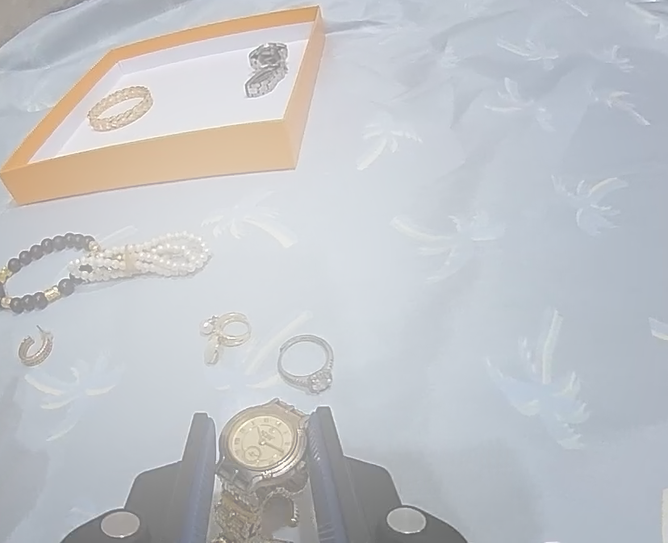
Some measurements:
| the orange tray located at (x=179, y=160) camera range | 0.269 meters |
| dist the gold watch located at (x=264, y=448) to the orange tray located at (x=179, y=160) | 0.199 meters |
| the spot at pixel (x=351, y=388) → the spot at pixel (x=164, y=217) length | 0.150 meters |
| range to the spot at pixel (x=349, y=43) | 0.382 meters |
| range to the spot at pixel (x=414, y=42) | 0.359 meters |
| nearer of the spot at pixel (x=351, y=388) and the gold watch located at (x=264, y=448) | the gold watch located at (x=264, y=448) |
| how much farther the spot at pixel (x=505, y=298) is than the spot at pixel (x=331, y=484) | 0.095 meters |
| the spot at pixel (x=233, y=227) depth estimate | 0.243 meters |
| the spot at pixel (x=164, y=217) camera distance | 0.259 meters |
